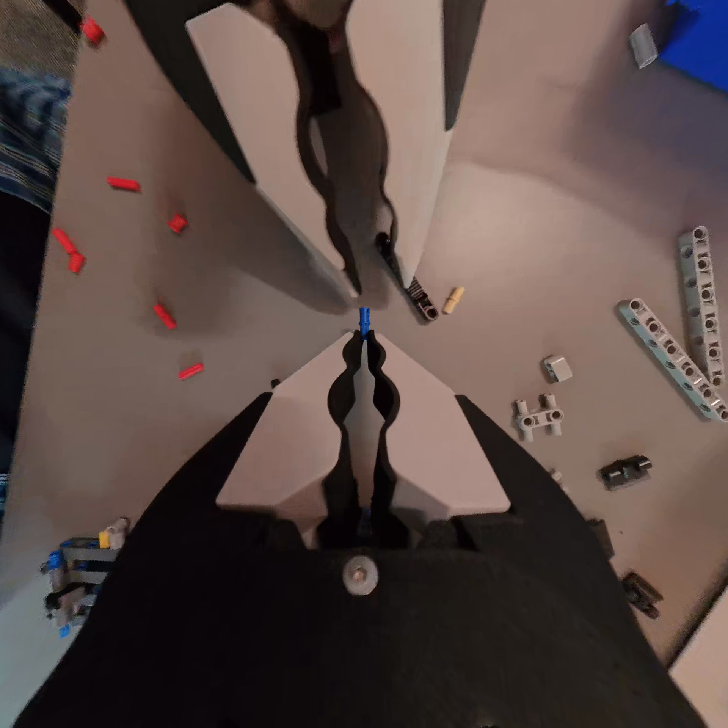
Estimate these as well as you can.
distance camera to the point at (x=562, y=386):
18 cm
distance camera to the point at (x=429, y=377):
10 cm
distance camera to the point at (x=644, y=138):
16 cm
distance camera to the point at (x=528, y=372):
18 cm
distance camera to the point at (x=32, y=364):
19 cm
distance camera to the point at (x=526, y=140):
16 cm
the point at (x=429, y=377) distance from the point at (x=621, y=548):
19 cm
